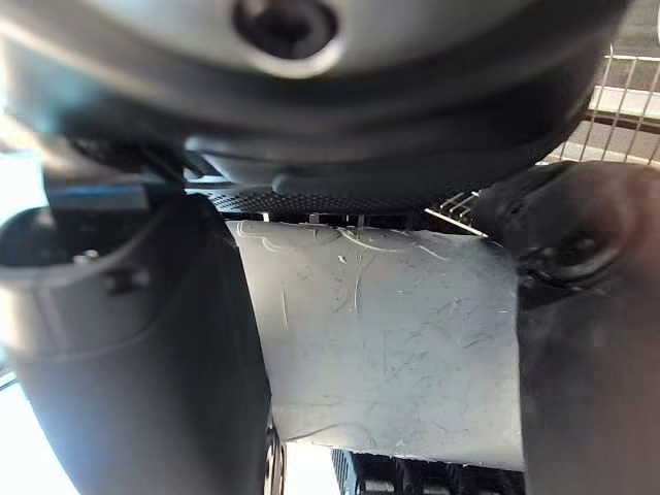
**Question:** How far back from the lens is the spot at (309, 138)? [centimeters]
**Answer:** 5.2 cm.

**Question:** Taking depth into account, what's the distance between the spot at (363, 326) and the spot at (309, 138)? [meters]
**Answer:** 0.051 m.

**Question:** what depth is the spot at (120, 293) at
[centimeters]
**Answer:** 4.3 cm.

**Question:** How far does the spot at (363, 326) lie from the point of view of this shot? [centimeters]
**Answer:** 8.3 cm.

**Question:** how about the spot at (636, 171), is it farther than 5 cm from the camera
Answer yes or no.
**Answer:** Yes.

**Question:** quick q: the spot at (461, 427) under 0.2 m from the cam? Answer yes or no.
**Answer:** Yes.

